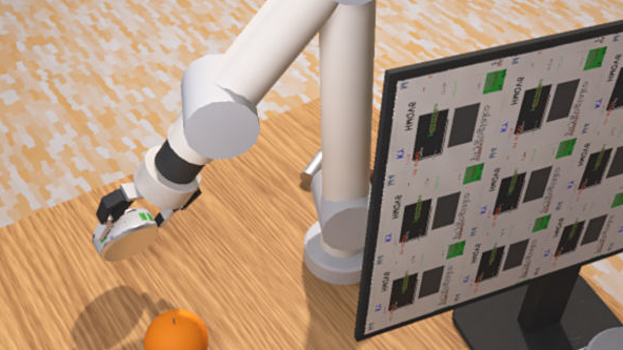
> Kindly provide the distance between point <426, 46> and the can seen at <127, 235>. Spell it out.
one hundred ninety-two centimetres
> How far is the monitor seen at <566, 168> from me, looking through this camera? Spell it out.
eighty-two centimetres
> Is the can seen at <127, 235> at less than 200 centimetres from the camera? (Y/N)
Y
